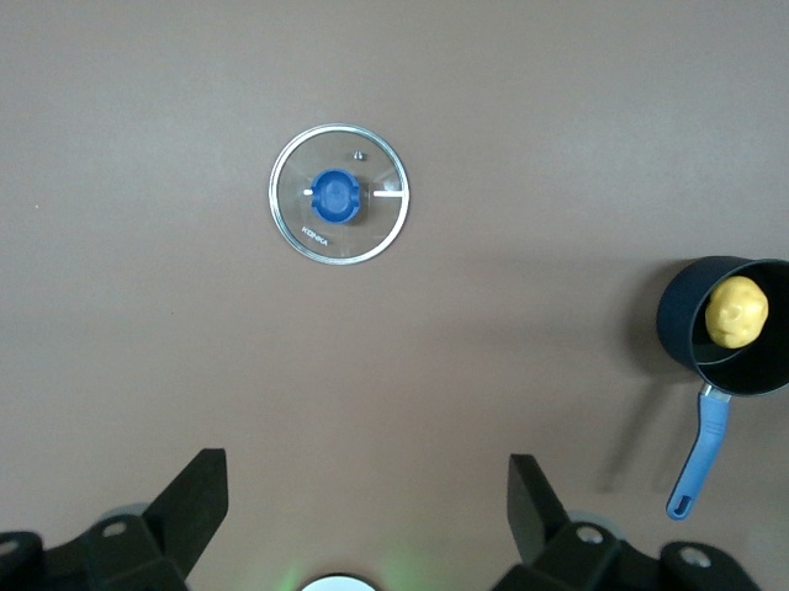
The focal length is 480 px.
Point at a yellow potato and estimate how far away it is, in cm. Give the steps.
Location: (735, 314)
Edges: (722, 346), (749, 280)
Span in pixels = √((749 - 722)² + (346 - 280)²) = 71 px
True span ≈ 8.8 cm
Depth = focal length × true span / span in pixels = 480 × 8.8 / 71 = 59.5 cm
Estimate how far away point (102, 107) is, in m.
0.571
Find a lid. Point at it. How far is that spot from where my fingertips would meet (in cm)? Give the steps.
Where the fingertips would meet: pixel (368, 481), depth ≈ 16.4 cm
Lid: pixel (338, 187), depth ≈ 54.1 cm
Ahead = object depth - fingertip depth = 54.1 - 16.4 = 37.7 cm
Right of the fingertips ≈ -5.8 cm
Down from the fingertips ≈ -19.0 cm
Straight-line distance = √(ahead² + right² + down²) = √(37.7² + (-5.8)² + (-19.0)²) = 42.6 cm
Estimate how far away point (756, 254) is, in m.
0.631
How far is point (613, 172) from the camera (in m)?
0.603
